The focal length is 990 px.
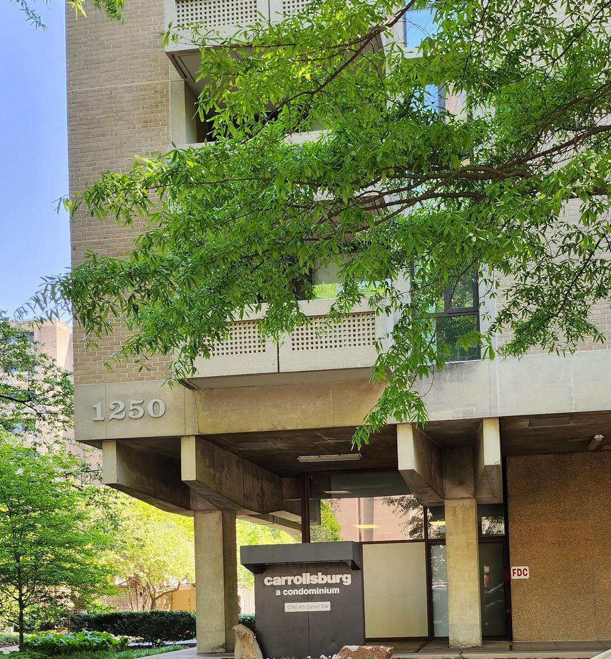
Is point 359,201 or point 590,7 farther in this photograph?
point 590,7

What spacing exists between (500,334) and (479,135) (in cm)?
956

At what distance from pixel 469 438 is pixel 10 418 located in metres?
12.5

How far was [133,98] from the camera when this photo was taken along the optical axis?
2189 cm

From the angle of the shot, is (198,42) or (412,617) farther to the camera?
(412,617)

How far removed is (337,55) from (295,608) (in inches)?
407

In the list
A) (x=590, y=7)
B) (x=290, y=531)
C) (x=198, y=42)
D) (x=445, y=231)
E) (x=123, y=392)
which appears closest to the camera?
(x=445, y=231)

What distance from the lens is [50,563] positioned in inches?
888

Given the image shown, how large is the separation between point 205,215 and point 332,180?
4.86ft

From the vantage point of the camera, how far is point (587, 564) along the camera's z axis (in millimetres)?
24405

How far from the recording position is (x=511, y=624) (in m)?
25.2

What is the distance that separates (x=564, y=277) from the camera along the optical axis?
12.0 metres

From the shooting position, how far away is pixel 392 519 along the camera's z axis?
2695 cm

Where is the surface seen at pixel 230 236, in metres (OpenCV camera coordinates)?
(-0.74, -0.91, 9.73)

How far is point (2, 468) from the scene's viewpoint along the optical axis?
74.1 feet

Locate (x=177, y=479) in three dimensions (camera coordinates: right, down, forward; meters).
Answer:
(-3.31, 3.88, 25.59)

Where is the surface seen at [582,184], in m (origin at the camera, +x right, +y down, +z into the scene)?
(2.14, -1.13, 7.75)

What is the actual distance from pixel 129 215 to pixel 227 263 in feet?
4.23

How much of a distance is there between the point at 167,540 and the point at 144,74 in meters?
31.8

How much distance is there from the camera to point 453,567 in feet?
70.8

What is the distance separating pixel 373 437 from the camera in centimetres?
2246

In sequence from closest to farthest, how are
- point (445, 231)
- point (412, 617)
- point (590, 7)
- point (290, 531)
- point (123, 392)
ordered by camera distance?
point (445, 231)
point (590, 7)
point (123, 392)
point (412, 617)
point (290, 531)

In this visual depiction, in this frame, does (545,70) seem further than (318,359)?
No
